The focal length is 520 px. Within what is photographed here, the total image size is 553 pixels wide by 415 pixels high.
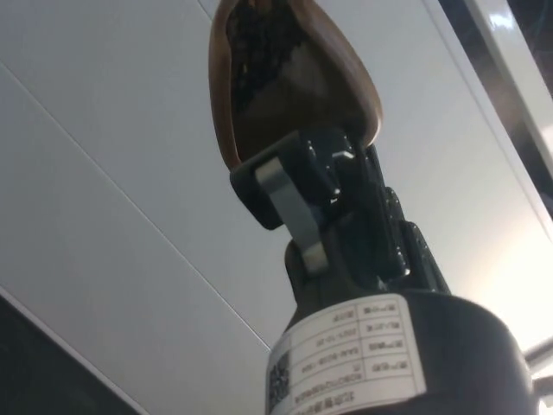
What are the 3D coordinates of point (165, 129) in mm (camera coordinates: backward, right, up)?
(-1178, -252, 196)

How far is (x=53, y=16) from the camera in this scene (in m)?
1.063

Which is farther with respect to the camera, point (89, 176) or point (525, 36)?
point (525, 36)

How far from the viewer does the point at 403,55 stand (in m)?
1.179

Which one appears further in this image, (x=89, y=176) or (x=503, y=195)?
(x=503, y=195)

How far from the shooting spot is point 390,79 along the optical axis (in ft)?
3.924

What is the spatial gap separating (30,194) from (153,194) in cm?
27.4

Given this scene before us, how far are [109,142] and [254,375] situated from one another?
753mm

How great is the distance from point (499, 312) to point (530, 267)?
0.153 m

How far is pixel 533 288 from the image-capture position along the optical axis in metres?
1.463

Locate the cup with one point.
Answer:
(285, 86)

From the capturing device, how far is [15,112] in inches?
44.71

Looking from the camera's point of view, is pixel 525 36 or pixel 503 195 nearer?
pixel 503 195

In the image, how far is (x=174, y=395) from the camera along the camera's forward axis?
1486 mm

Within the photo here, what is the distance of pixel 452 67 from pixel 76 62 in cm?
82.1

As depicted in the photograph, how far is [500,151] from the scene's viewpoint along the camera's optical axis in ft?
4.244

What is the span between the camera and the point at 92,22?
1.075 m

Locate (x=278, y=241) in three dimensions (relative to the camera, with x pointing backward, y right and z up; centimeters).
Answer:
(-131.9, 0.1, -6.2)
